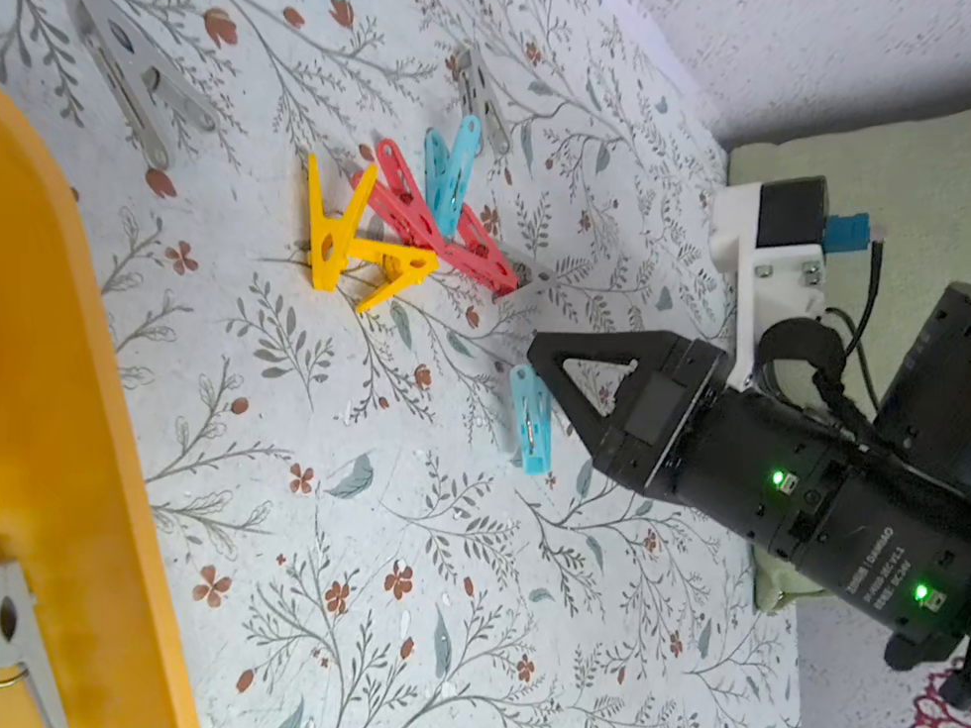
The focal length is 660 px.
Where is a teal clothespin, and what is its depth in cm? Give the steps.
Location: (530, 417)
Opposite edges: (527, 364), (543, 475)
Span in the image = √((543 − 527)² + (475 − 364)²) = 112 px
Actual span ≈ 6.2 cm
Depth = focal length × actual span ÷ span in the image = 660 × 6.2 ÷ 112 = 36.5 cm
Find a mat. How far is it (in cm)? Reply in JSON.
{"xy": [450, 664], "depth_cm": 32.4}
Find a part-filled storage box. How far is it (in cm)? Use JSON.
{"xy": [29, 417], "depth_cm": 18.5}
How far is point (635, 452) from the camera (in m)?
0.293
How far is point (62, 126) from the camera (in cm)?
22.8
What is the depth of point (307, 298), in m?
0.290
